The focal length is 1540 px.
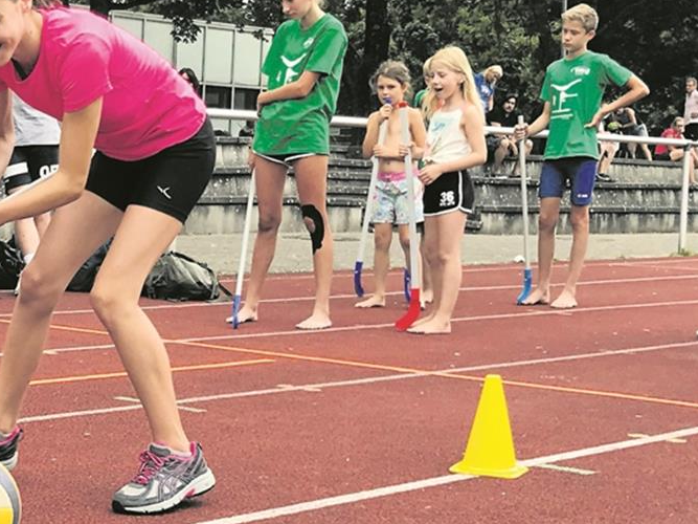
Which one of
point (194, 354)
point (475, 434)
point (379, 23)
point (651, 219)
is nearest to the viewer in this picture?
point (475, 434)

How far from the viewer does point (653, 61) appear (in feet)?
138

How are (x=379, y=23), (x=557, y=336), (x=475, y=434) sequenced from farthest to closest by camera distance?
(x=379, y=23), (x=557, y=336), (x=475, y=434)

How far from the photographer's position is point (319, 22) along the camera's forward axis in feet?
30.8

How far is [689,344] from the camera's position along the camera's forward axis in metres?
10.0

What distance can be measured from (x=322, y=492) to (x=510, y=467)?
778 mm

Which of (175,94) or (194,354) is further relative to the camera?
(194,354)

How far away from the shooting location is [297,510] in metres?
4.88

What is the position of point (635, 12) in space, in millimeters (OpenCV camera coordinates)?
(7502, -6541, 40719)

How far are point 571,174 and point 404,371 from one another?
3889 millimetres

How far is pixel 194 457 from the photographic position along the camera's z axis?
4884 mm

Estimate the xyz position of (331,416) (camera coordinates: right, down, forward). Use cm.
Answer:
(-8, 66, 667)

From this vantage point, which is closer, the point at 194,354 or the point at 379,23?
the point at 194,354

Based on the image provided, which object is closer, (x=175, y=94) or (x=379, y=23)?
(x=175, y=94)

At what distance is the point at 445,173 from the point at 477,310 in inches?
78.0

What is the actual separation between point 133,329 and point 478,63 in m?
40.8

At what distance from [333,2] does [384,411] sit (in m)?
25.5

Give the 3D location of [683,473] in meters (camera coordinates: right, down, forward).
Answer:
(1.23, 0.78, 5.76)

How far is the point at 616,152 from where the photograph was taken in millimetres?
24206

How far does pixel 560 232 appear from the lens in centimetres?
2186

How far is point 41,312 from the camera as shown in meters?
4.92

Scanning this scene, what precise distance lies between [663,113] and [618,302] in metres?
33.7

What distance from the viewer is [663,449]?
6242mm
